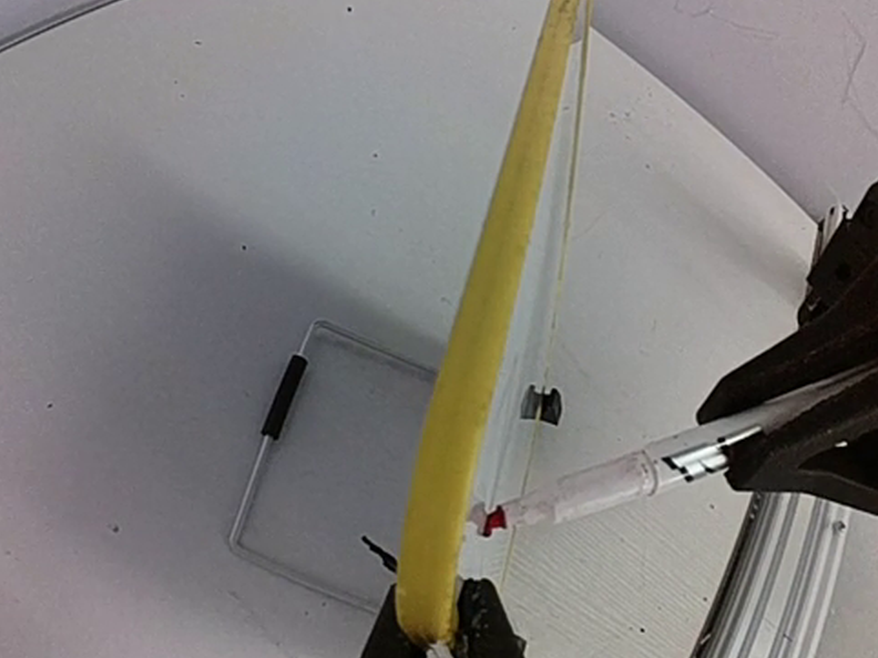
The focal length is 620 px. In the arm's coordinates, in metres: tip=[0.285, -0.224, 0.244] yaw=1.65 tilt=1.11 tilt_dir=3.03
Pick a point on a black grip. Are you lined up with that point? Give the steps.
Black grip: at (283, 401)
Where the gripper would land if it went straight down: (285, 646)
Error right in the image ≈ -0.015 m
Error up in the image ≈ 0.140 m
Image right, in the arm's axes = (cos(yaw), sin(yaw)) = (cos(1.65), sin(1.65)) = (-0.079, 0.997)
Image up, in the arm's axes = (-sin(yaw), cos(yaw)) = (-0.997, -0.079)
Move = error right × image right + error up × image up = -0.015 × (-0.079, 0.997) + 0.140 × (-0.997, -0.079) = (-0.138, -0.026) m
Goal = tip + move = (0.285, -0.224) + (-0.138, -0.026) = (0.147, -0.250) m
Length of the move = √((-0.138)² + (-0.026)²) = 0.140 m
Lined up (within 0.02 m)? 0.140 ≥ 0.02, so no
